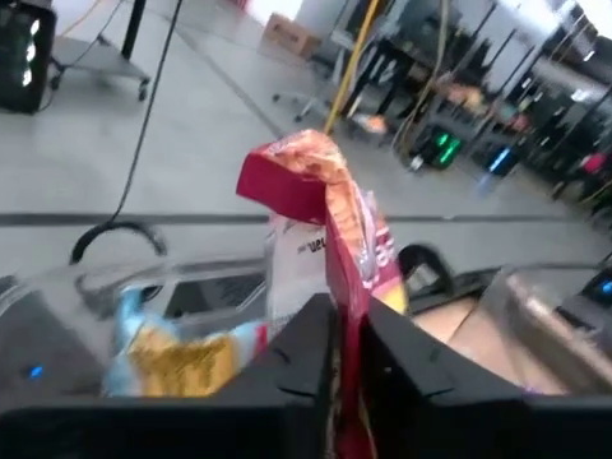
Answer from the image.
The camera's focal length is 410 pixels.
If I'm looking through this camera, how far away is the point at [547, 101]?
4956 mm
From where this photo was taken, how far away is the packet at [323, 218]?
117 mm
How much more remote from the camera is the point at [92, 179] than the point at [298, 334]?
1650 mm
